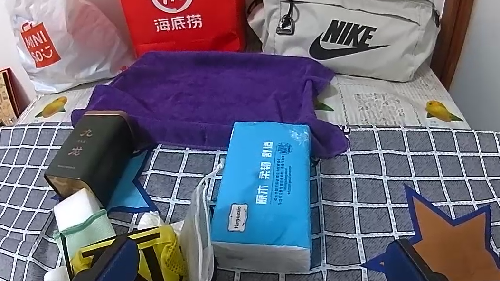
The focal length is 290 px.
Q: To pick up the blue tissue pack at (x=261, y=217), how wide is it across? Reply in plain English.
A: About 84 millimeters.
